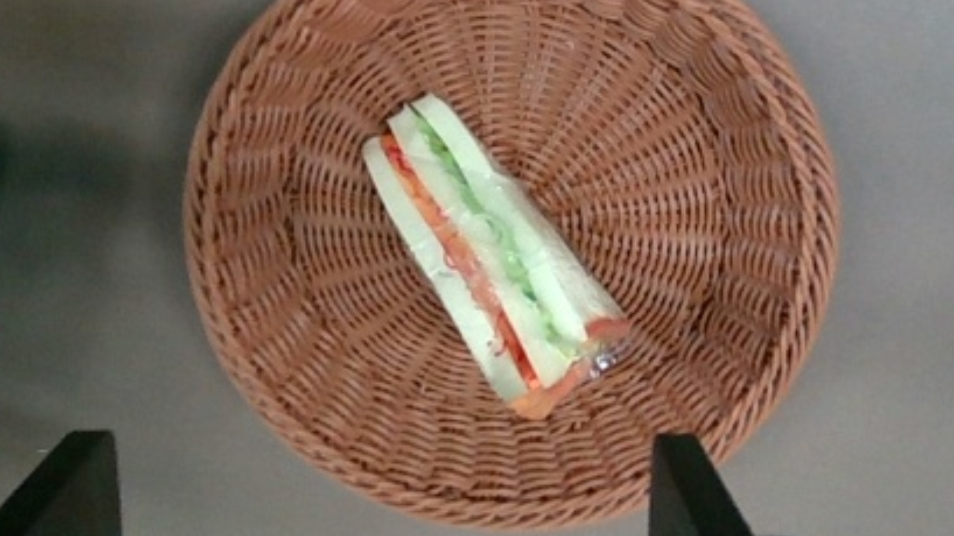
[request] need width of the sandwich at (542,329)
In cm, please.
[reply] 5.3 centimetres
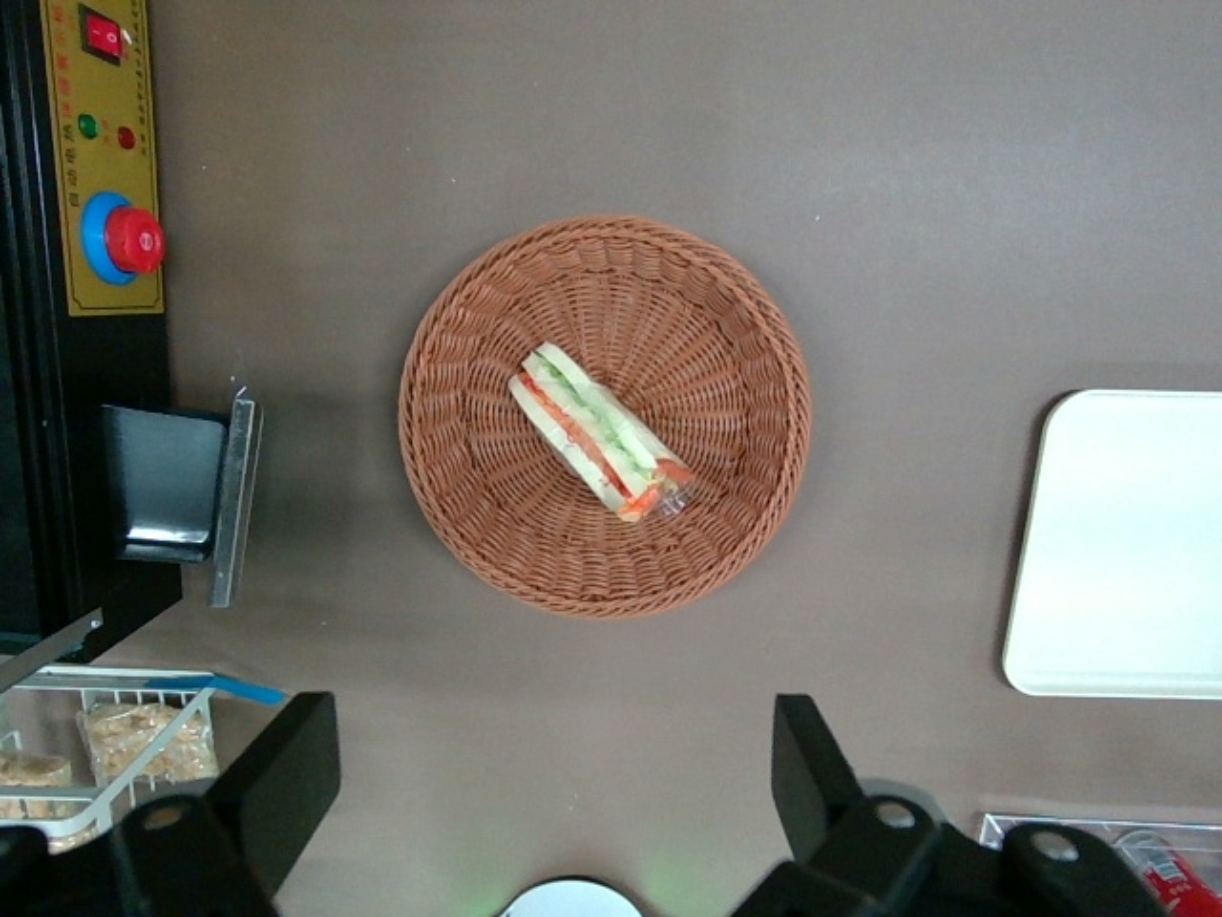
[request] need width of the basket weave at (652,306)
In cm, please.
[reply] 29.1 centimetres
